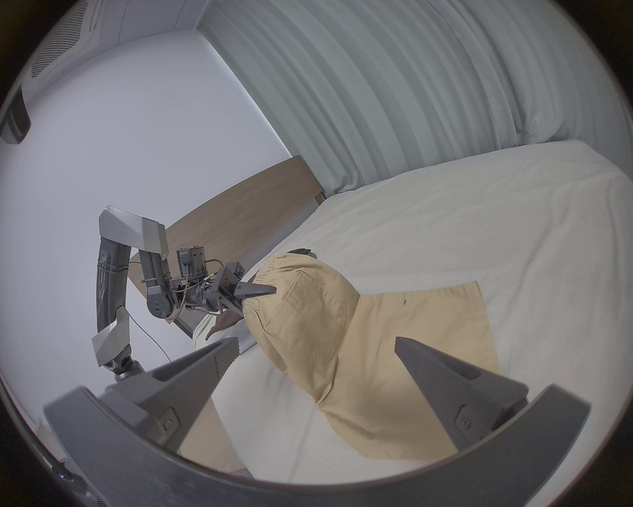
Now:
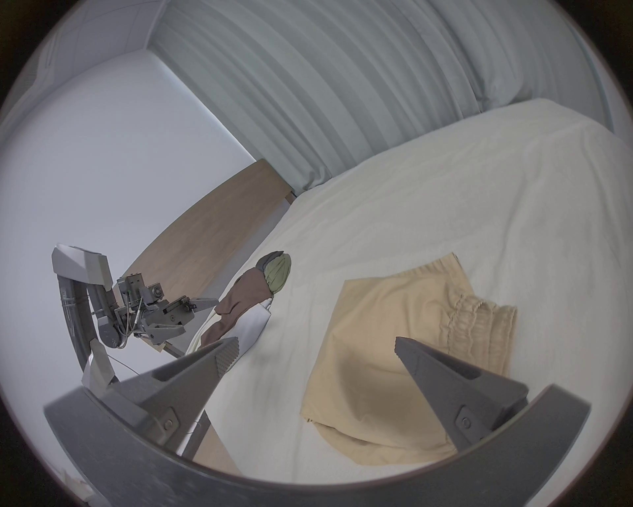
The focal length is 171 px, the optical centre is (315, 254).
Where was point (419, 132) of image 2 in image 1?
[456, 156]
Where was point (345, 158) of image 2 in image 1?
[380, 169]
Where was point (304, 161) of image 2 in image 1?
[339, 165]
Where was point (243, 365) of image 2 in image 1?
[256, 352]
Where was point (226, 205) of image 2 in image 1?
[258, 195]
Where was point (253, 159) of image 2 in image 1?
[290, 155]
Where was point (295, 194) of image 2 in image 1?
[325, 195]
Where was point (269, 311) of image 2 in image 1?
hidden
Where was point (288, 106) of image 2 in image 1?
[332, 109]
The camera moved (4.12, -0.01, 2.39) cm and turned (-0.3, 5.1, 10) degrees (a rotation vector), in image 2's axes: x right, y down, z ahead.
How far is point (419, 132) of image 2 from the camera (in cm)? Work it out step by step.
Same point in image 1: (456, 156)
Lens distortion: too large to triangulate
Depth by eye ≈ 79.4 cm
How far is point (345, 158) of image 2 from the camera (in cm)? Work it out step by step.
Same point in image 1: (380, 169)
Lens distortion: too large to triangulate
Depth by eye ≈ 114.1 cm
